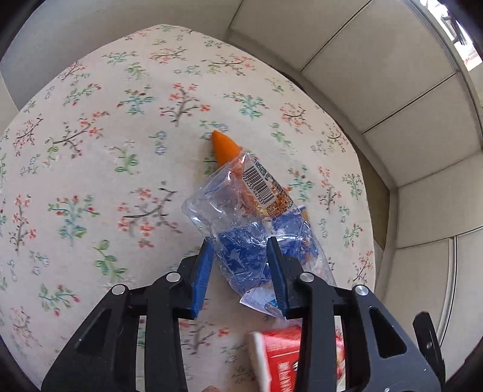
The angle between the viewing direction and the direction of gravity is 27 degrees.
